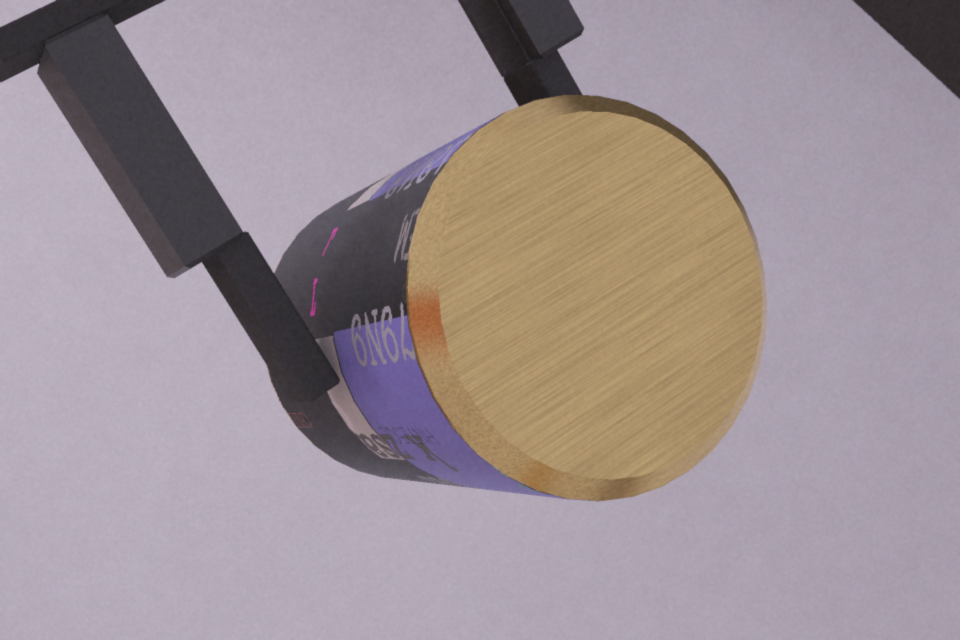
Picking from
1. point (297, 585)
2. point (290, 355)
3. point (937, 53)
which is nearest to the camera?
point (290, 355)

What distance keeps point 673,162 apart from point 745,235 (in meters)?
0.020

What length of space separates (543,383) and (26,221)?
509mm

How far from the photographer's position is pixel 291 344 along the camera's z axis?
0.248m

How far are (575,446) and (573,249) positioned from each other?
0.114 feet

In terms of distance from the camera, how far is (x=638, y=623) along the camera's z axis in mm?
585

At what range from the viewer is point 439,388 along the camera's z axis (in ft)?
0.698

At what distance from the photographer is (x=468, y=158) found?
217 millimetres

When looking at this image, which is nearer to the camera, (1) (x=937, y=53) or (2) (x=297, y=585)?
(2) (x=297, y=585)

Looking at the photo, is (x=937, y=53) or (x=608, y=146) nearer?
(x=608, y=146)

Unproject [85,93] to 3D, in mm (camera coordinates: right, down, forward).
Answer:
(-74, -42, 234)

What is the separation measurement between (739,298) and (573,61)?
0.477 m

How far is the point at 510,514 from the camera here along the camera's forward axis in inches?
23.75

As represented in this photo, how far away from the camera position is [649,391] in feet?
0.741

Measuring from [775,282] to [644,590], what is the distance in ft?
0.569

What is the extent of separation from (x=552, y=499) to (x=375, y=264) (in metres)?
0.392

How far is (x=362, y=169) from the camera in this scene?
2.191 ft

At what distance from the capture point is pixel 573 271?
0.221 metres

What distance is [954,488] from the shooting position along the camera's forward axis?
608 millimetres

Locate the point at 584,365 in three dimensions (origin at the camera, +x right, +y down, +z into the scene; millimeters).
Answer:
(18, 8, 221)

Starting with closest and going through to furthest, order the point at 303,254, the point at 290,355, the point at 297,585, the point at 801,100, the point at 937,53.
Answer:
the point at 290,355 → the point at 303,254 → the point at 297,585 → the point at 801,100 → the point at 937,53

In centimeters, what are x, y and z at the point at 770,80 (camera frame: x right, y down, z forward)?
(15.9, -13.1, 68.7)

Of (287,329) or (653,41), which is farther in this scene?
(653,41)
